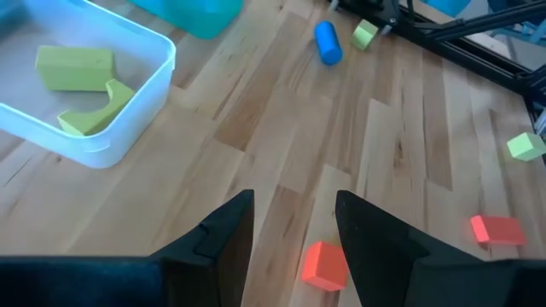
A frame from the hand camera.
Please tell me the depth of the red cube at (325, 265) as seen from the camera.
A: 232mm
B: 338mm
C: 159mm
D: 494mm
A

Which of these two is further from the camera: point (400, 21), point (239, 53)?
A: point (400, 21)
B: point (239, 53)
A

How far away from the viewer does point (38, 183) sit?
A: 370mm
B: 226mm
C: 604mm
B

In this picture, how far from the camera is point (37, 116)?
A: 459mm
B: 252mm
B

